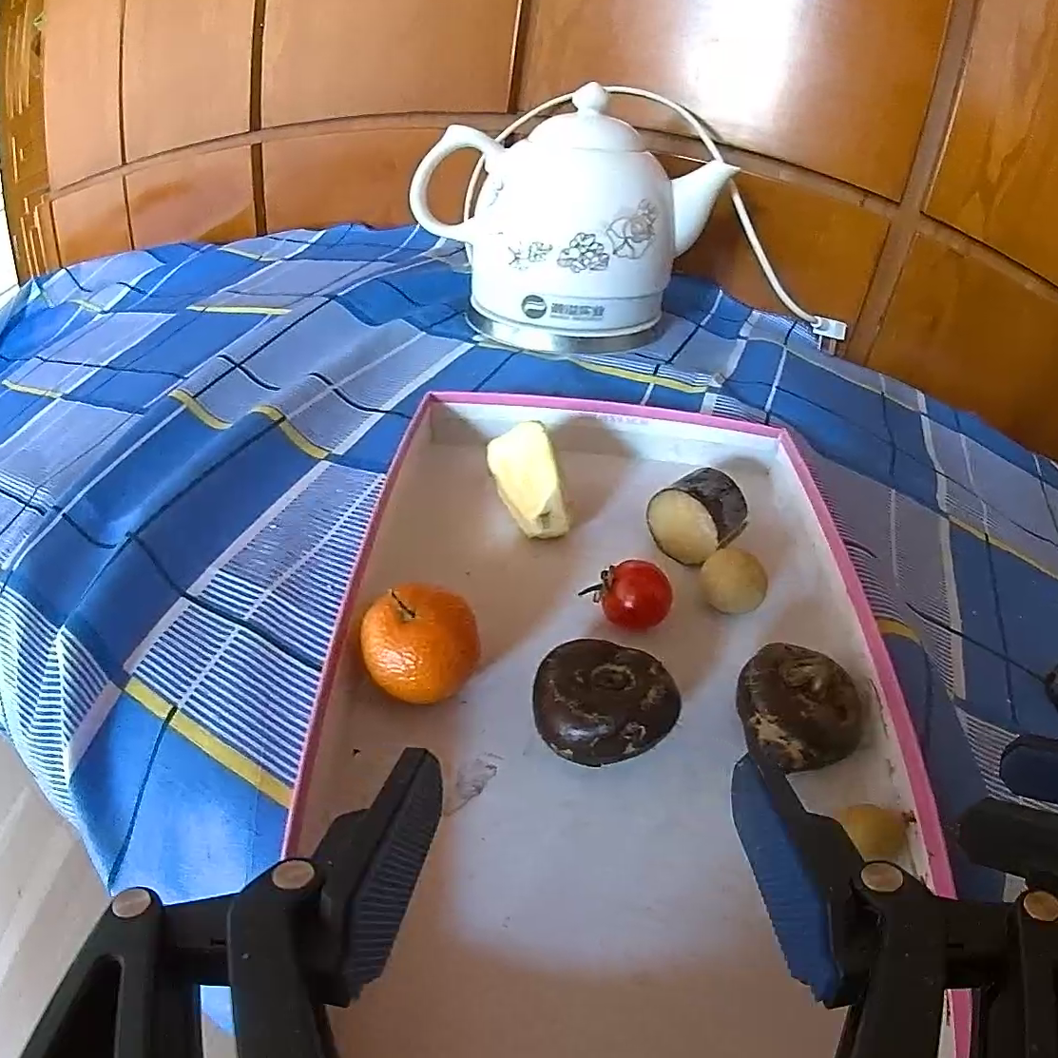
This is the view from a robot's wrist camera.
**Question:** Would you say the cherry tomato is wider than 40 millimetres? (Y/N)
**Answer:** N

**Question:** Identify the one closer to the camera: the pink-rimmed white tray or the white ceramic kettle.
**Answer:** the pink-rimmed white tray

**Question:** distance camera the cherry tomato
**Answer:** 208 millimetres

**Question:** The pink-rimmed white tray at (586,995) from the white ceramic kettle at (576,231), distance?
**Answer:** 391 millimetres

